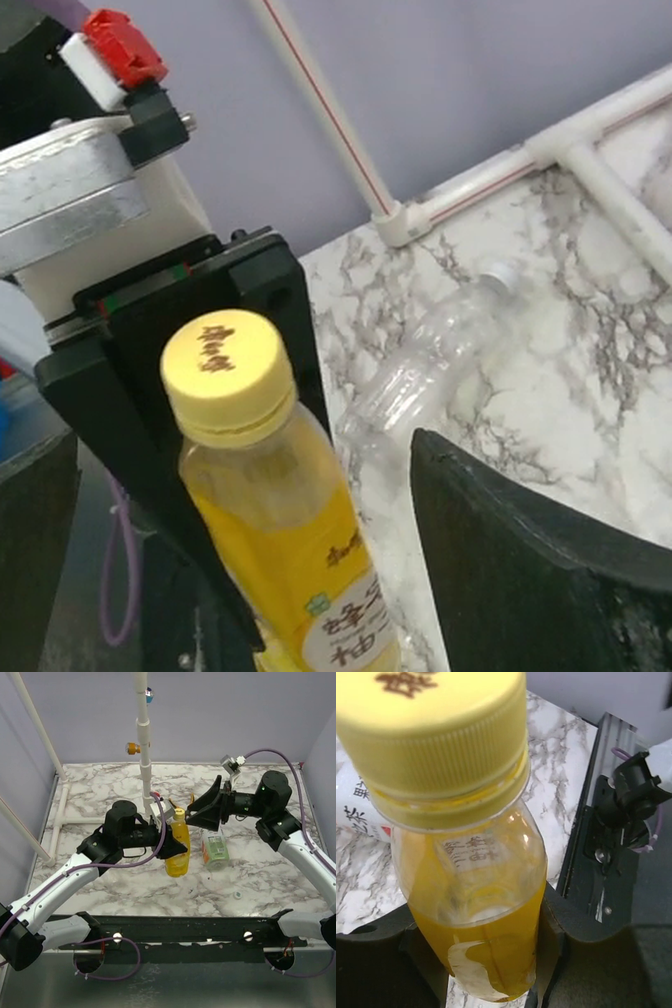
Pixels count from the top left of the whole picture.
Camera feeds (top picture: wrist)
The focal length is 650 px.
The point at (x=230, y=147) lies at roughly 721 mm from the camera.
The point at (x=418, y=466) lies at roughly 138 mm from the camera.
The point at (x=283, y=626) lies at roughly 198 mm from the camera.
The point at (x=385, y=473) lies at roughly 558 mm from the camera.
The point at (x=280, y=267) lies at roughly 193 mm from the camera.
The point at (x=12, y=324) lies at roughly 482 mm from the camera.
